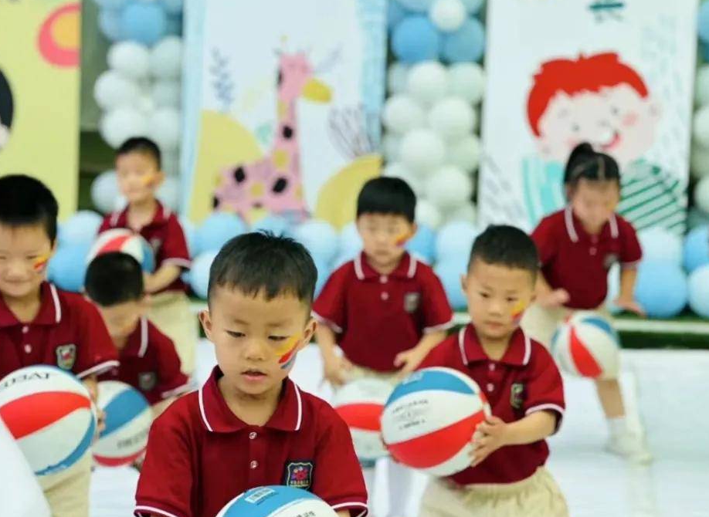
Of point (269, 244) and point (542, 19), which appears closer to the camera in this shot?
point (269, 244)

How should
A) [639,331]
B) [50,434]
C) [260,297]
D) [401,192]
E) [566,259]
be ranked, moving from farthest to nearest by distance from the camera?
1. [639,331]
2. [566,259]
3. [401,192]
4. [50,434]
5. [260,297]

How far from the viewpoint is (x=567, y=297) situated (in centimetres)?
541

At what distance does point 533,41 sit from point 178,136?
2368mm

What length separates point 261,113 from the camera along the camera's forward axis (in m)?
8.37

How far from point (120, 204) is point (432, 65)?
2102 mm

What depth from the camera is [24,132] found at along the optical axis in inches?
331

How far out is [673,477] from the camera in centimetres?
521

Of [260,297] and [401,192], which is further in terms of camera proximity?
[401,192]

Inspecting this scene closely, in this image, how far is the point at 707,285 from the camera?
25.4 ft

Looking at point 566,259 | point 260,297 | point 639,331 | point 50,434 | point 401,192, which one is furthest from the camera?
point 639,331

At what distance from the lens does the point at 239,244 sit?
237 centimetres

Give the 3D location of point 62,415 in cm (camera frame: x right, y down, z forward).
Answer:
(-77, 42, 342)

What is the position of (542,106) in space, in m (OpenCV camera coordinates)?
(1.20, -0.97, 8.26)

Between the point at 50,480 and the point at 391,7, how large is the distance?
17.7ft

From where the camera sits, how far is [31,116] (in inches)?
331

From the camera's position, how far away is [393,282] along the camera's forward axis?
4.62 meters

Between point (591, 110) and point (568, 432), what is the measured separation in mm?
2973

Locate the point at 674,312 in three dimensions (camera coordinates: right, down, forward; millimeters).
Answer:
(1952, 327, 7889)

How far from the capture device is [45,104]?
841 cm

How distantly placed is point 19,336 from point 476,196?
5423 mm

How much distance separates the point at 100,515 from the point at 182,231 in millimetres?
1468

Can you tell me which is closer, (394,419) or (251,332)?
(251,332)
